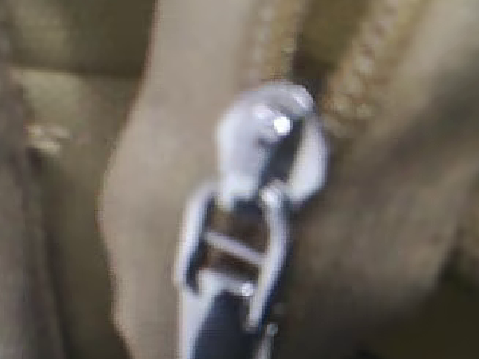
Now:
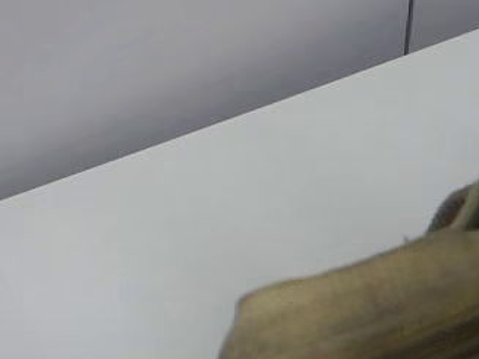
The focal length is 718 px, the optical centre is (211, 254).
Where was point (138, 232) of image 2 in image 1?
out of view
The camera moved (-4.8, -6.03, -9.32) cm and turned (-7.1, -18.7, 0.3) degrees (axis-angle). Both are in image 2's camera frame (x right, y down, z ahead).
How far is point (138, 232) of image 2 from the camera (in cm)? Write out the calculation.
Same point in image 1: out of view, so can't triangulate
Depth by eye ≈ 43.2 cm
